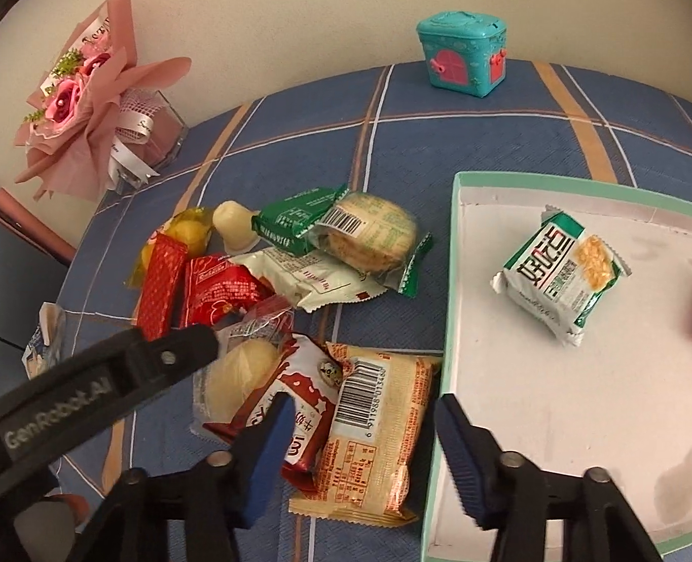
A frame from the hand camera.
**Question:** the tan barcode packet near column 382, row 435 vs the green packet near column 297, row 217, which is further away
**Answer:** The green packet is further.

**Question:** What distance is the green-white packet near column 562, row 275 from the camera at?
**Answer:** 13.9 centimetres from the camera.

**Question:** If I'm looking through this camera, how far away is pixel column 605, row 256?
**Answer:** Looks like 13.4 centimetres.

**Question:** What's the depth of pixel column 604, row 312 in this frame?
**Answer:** Roughly 14.2 centimetres from the viewpoint.

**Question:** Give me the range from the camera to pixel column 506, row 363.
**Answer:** Approximately 15.3 centimetres.

